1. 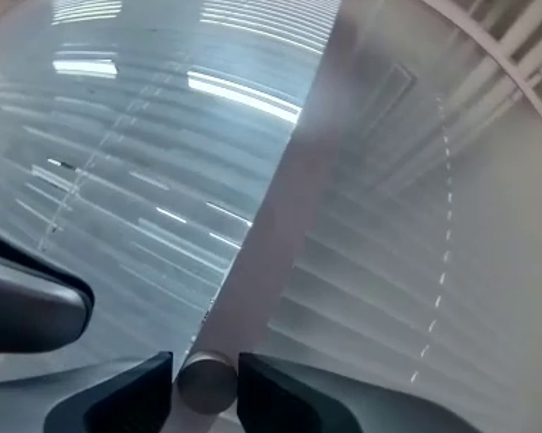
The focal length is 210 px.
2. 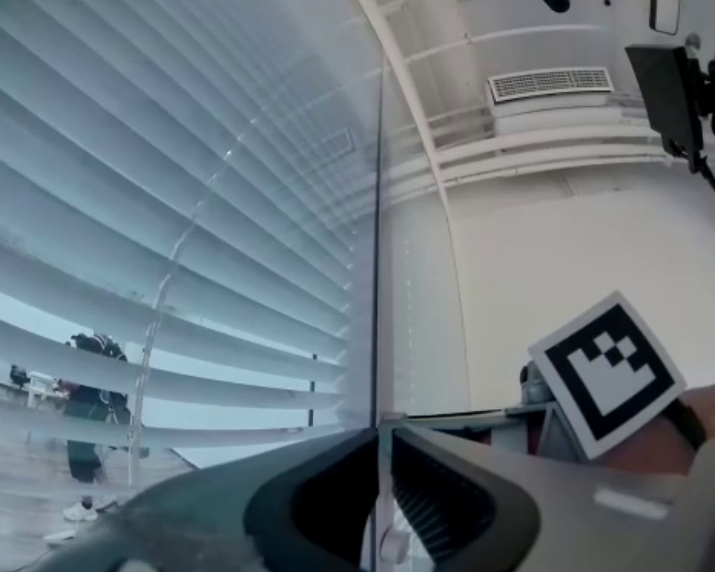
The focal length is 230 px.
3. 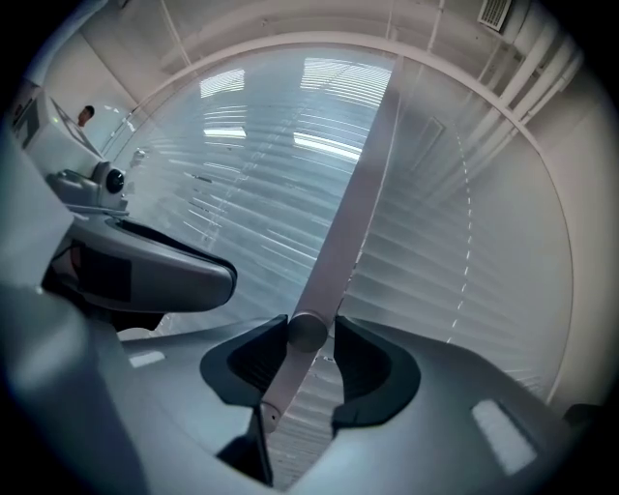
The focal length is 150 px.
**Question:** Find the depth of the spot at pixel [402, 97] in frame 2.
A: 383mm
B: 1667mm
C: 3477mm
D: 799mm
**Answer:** D

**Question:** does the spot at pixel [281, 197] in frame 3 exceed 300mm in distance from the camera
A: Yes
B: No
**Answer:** B

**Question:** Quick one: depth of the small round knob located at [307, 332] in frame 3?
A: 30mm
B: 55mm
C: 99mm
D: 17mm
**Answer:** C

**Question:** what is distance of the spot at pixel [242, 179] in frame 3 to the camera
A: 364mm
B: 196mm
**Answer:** B

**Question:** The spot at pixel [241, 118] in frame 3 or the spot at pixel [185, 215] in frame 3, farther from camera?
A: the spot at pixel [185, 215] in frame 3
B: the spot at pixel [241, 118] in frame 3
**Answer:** B

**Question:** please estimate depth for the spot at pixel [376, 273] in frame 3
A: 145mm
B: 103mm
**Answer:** A

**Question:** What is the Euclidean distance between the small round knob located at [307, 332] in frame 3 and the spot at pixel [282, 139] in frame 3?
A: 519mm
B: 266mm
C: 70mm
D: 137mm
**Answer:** B

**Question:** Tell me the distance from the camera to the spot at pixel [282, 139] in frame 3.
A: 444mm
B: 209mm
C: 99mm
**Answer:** B

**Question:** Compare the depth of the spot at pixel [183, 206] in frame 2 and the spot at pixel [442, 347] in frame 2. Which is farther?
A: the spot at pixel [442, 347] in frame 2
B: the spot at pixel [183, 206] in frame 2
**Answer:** A

